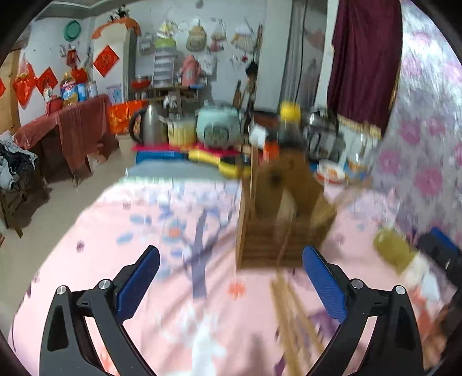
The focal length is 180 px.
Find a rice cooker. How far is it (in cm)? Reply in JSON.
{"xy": [219, 124], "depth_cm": 74.8}
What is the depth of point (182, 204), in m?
0.438
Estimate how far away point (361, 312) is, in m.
0.046
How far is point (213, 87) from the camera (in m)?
1.947
